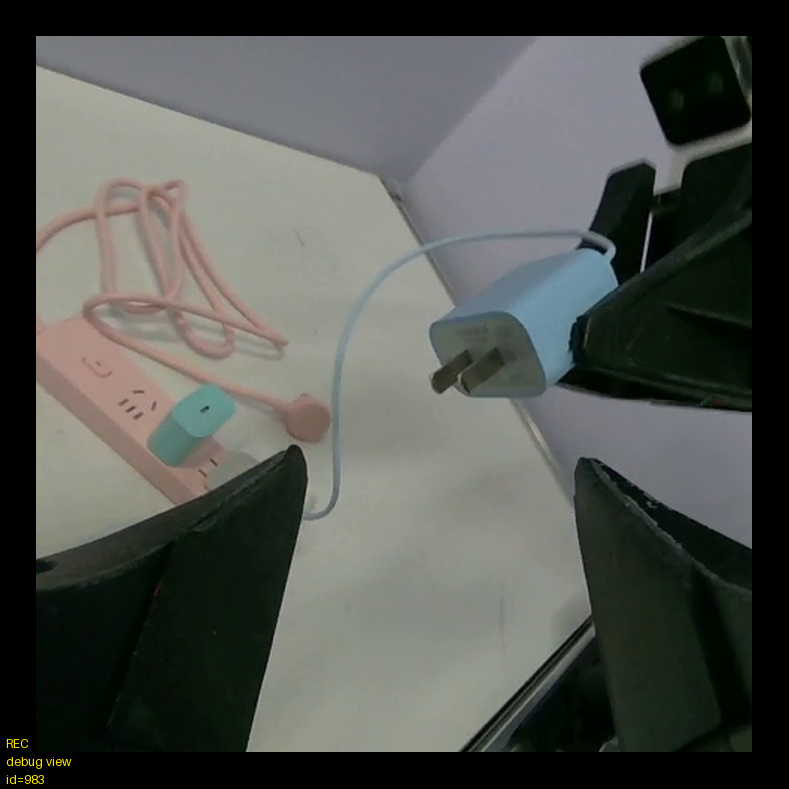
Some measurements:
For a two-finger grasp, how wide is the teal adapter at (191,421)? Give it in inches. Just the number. 1.1
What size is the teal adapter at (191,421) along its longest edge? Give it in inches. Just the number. 2.3
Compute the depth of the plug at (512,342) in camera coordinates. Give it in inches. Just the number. 6.2
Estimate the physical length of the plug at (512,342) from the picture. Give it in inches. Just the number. 2.4
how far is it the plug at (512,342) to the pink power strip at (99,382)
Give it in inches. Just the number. 13.3
